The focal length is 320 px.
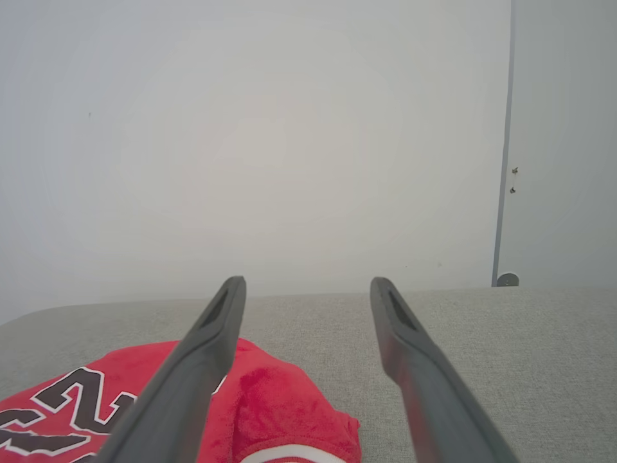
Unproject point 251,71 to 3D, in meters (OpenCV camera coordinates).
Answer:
(-0.099, -0.279, 0.552)

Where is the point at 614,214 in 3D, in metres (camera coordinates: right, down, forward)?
(0.567, -0.031, 0.579)

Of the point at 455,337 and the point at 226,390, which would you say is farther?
the point at 455,337

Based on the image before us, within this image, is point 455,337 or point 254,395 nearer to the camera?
point 254,395

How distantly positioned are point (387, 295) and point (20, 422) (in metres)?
0.29

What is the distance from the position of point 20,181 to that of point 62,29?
33.6 cm

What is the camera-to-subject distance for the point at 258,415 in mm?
220

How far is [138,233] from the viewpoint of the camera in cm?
68.2

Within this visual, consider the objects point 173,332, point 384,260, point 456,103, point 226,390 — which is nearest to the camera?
point 226,390

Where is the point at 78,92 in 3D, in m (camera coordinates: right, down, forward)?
(-0.442, -0.268, 0.595)

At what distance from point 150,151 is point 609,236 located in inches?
35.28

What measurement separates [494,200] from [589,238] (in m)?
0.21

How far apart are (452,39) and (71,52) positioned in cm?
67.5

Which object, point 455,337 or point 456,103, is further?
point 456,103

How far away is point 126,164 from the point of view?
0.63 m

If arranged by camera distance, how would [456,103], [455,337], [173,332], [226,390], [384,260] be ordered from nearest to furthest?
1. [226,390]
2. [455,337]
3. [173,332]
4. [456,103]
5. [384,260]

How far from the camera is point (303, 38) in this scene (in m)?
0.53

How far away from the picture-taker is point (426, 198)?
591mm

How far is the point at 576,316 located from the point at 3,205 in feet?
3.52

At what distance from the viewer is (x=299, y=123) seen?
1.877 ft

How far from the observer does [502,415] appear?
0.25 metres

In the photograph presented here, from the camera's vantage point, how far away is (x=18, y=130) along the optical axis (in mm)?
631

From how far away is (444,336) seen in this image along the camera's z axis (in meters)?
0.35
